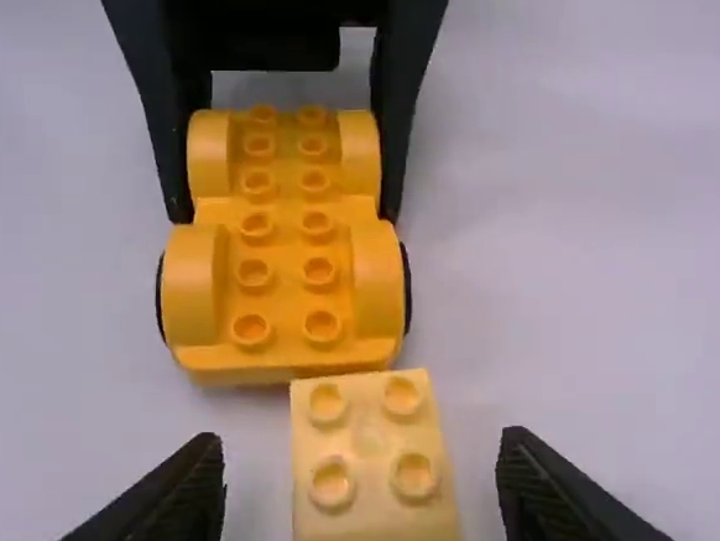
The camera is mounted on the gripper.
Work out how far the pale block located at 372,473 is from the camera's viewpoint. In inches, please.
3.7 inches.

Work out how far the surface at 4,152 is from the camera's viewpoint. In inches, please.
7.3 inches.

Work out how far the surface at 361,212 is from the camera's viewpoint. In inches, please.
5.5 inches.

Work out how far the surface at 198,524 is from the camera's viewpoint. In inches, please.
3.2 inches.

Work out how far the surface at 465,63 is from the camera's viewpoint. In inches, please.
9.0 inches.

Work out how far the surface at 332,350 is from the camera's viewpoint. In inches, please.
4.5 inches.

